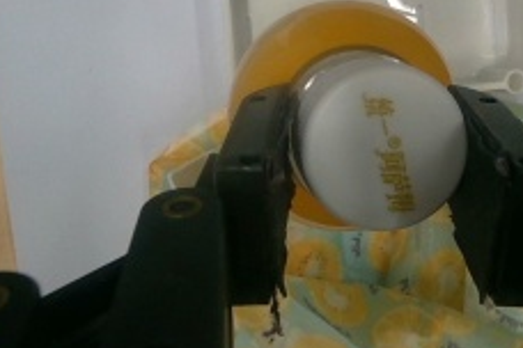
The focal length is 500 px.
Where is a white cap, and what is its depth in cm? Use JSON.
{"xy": [381, 138], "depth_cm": 8.9}
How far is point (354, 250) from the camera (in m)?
0.348
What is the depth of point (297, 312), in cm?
28.3
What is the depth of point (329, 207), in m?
0.090
